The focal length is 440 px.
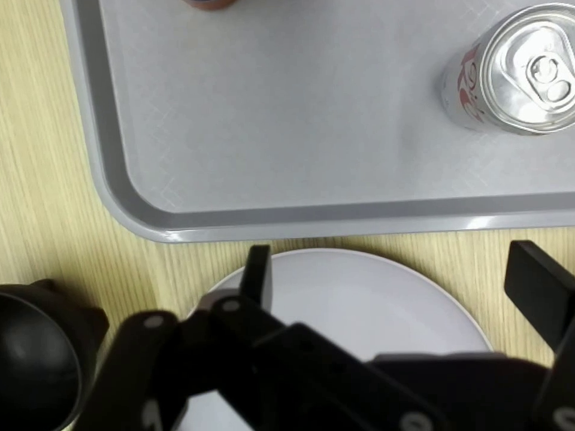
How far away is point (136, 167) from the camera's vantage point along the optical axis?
0.337 meters

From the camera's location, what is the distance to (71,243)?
14.33 inches

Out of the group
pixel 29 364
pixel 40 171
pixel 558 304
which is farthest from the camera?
pixel 29 364

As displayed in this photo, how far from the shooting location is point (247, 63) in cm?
30.5

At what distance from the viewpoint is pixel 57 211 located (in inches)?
14.15

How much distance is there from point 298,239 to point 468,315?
13.3 centimetres

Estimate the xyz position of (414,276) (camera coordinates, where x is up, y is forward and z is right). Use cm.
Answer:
(-4.4, 30.8, 9.0)

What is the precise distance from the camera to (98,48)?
0.317 m

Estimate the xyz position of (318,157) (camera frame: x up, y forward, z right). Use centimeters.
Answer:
(4.1, 31.2, 2.3)

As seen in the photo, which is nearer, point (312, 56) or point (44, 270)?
point (312, 56)

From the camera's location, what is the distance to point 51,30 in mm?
327

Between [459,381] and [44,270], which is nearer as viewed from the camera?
[459,381]

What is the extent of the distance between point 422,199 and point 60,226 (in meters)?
0.285

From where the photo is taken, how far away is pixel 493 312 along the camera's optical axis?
318mm

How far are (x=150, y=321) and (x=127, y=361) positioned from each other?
0.015 metres

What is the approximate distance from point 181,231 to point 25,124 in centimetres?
15.1

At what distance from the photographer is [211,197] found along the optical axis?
33.2 cm

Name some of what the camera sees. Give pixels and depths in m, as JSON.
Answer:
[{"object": "round light-grey plate", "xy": [351, 299], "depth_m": 0.330}, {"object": "grey tray", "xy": [291, 120], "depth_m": 0.309}]
